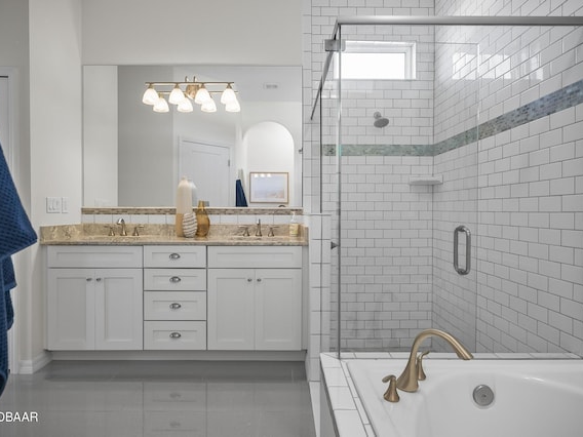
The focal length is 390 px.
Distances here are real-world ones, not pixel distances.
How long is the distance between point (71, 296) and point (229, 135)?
165 cm

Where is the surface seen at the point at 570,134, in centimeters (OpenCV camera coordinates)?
(110, -33, 154)

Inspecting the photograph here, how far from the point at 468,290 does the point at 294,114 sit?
1.92 metres

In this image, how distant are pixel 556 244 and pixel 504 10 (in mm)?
1295

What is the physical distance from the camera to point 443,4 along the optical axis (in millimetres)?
2883

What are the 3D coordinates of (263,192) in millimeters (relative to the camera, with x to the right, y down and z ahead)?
(-231, -213, 3134)

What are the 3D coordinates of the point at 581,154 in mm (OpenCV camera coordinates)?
(1128, -250, 1527)

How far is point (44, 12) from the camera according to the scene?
2.58 metres

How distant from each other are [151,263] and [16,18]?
1779 mm

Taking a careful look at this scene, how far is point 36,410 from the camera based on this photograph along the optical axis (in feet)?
6.55

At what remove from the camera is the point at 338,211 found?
1.78 metres

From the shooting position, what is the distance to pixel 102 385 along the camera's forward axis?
2310mm

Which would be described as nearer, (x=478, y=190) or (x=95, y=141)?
(x=478, y=190)

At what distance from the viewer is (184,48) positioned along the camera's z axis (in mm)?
3093

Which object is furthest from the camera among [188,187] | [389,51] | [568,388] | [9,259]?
[188,187]

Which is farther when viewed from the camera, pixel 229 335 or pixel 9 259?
pixel 229 335

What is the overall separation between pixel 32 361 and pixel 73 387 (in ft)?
1.40

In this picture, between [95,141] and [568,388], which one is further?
[95,141]

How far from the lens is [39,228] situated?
256 centimetres

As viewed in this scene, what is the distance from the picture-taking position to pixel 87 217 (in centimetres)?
309

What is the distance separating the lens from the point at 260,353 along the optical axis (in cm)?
274

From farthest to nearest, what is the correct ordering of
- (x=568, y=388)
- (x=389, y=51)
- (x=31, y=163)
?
(x=31, y=163) → (x=389, y=51) → (x=568, y=388)

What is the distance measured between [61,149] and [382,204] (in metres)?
2.39
